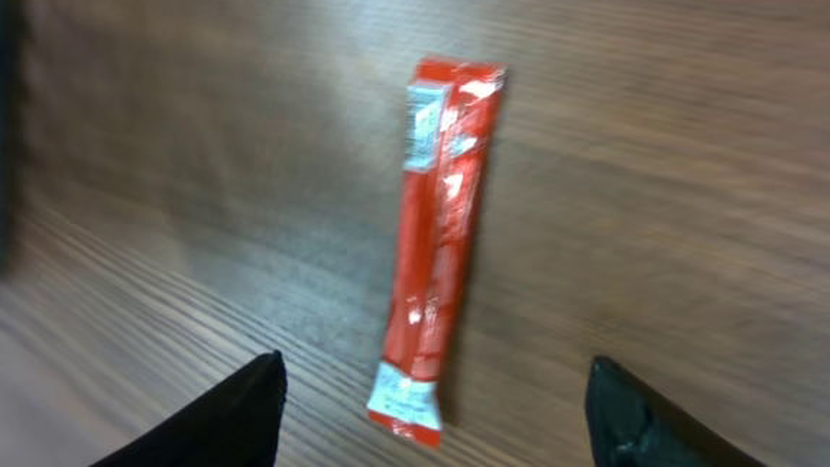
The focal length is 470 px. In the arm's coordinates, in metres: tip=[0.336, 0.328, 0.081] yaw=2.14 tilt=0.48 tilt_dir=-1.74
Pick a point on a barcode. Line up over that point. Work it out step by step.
Barcode: at (425, 97)
Where the gripper would land: (521, 272)
Offset right in the picture ~ -0.038 m
Offset up in the picture ~ 0.066 m
Picture right, in the arm's axes = (cos(yaw), sin(yaw)) = (cos(2.14), sin(2.14)) = (-0.539, 0.842)
Picture up, in the arm's axes = (-sin(yaw), cos(yaw)) = (-0.842, -0.539)
Move = offset right * picture right + offset up * picture up = -0.038 * (-0.539, 0.842) + 0.066 * (-0.842, -0.539) = (-0.035, -0.068) m
Target = tip + move = (0.336, 0.328) + (-0.035, -0.068) = (0.301, 0.260) m
Distance to move = sqrt((-0.035)**2 + (-0.068)**2) = 0.076 m
Lined up before moving (within 0.02 m)? 0.076 >= 0.02, so no
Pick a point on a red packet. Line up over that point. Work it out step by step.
Red packet: at (454, 90)
Where the gripper would land: (521, 272)
Offset right in the picture ~ -0.027 m
Offset up in the picture ~ 0.068 m
Picture right, in the arm's axes = (cos(yaw), sin(yaw)) = (cos(2.14), sin(2.14)) = (-0.539, 0.842)
Picture up, in the arm's axes = (-sin(yaw), cos(yaw)) = (-0.842, -0.539)
Move = offset right * picture right + offset up * picture up = -0.027 * (-0.539, 0.842) + 0.068 * (-0.842, -0.539) = (-0.043, -0.059) m
Target = tip + move = (0.336, 0.328) + (-0.043, -0.059) = (0.293, 0.269) m
Distance to move = sqrt((-0.043)**2 + (-0.059)**2) = 0.073 m
Lined up before moving (within 0.02 m)? 0.073 >= 0.02, so no
